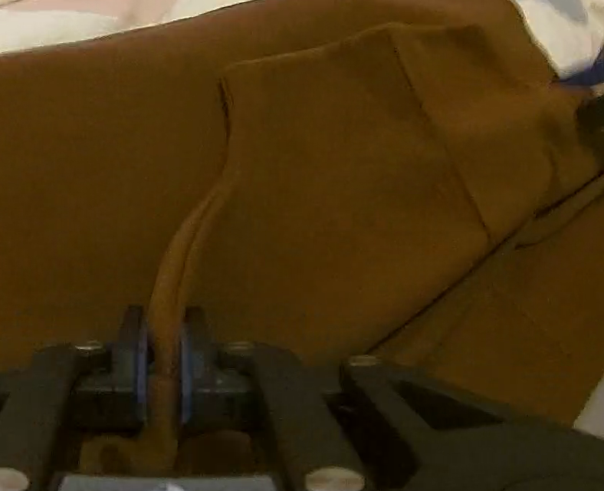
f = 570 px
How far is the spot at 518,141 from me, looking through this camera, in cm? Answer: 26.8 centimetres
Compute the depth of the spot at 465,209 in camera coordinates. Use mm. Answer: 232 millimetres
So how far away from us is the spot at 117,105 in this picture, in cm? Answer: 17.0 centimetres
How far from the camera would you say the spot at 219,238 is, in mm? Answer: 173 millimetres
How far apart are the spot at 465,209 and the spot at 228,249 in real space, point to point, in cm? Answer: 10.9 centimetres
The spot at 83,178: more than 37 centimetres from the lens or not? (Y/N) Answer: N
